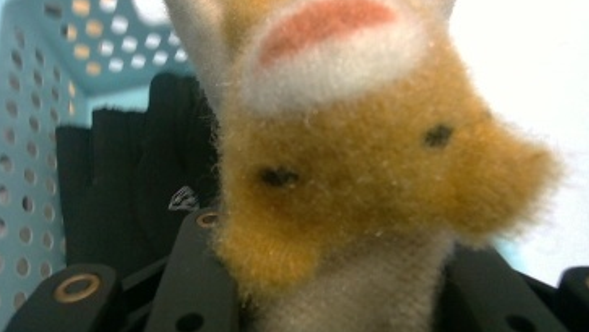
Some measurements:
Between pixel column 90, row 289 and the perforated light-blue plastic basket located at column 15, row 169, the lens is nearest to pixel column 90, row 289.
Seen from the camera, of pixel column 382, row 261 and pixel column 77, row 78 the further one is pixel column 77, row 78.
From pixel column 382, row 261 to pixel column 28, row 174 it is 19 cm.
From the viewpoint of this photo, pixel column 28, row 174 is 18 cm away.
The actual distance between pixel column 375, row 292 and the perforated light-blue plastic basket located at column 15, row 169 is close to 19 cm.
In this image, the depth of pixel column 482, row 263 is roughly 7 cm.
